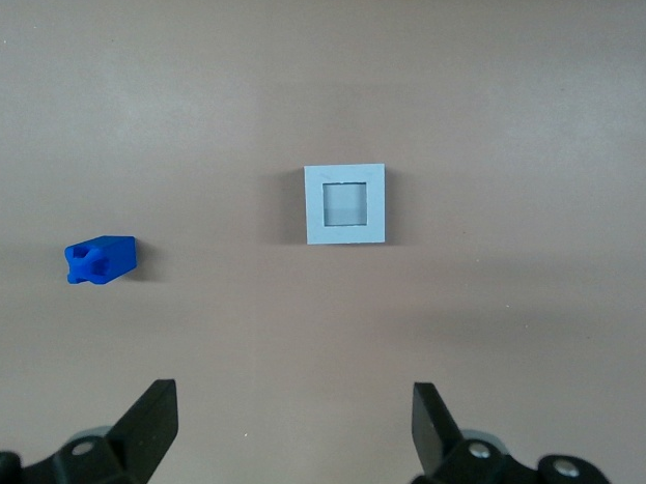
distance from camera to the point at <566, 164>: 21 inches
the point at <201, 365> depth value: 23 inches
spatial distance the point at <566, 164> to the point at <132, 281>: 24 inches
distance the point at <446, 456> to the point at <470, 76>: 20 inches
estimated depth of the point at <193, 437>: 24 inches
